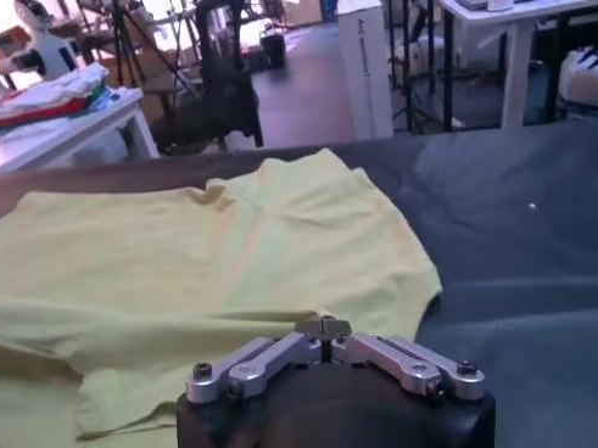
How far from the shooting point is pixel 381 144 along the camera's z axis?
1.739ft

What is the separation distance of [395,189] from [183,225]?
0.24 meters

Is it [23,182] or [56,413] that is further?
[23,182]

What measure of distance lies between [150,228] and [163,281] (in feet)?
0.36

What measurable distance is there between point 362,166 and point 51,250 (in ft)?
1.24

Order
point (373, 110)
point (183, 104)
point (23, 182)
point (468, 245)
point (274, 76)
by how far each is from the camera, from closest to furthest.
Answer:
1. point (468, 245)
2. point (23, 182)
3. point (373, 110)
4. point (183, 104)
5. point (274, 76)

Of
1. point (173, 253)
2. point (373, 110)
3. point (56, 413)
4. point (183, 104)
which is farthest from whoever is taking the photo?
point (183, 104)

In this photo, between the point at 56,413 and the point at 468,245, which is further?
the point at 468,245

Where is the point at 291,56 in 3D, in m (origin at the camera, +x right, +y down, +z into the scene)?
(-0.094, -2.133, 5.144)

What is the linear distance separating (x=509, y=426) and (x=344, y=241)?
195mm

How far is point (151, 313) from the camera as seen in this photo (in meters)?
0.34

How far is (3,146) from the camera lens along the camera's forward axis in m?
0.93

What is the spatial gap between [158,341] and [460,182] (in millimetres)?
327

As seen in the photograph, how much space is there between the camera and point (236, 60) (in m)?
1.98

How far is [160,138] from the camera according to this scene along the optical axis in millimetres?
1944

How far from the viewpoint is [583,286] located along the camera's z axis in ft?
0.90

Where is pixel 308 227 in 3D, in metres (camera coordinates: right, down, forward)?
(0.010, 0.003, 0.396)

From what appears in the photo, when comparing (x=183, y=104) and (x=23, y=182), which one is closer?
(x=23, y=182)

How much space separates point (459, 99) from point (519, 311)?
9.541 ft

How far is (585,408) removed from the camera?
0.21 metres

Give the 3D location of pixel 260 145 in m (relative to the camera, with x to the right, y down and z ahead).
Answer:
(-0.210, -0.421, 2.166)

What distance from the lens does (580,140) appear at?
0.44 m

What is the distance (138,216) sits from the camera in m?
0.49
